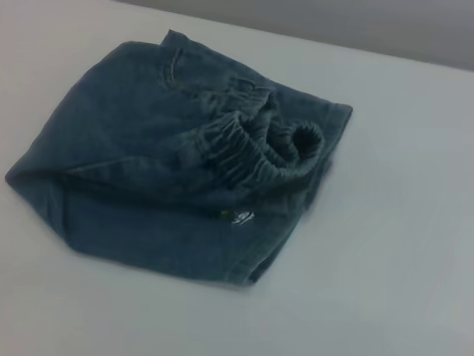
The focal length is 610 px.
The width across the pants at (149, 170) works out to 25.7 cm.
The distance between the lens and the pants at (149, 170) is 54.2 cm.
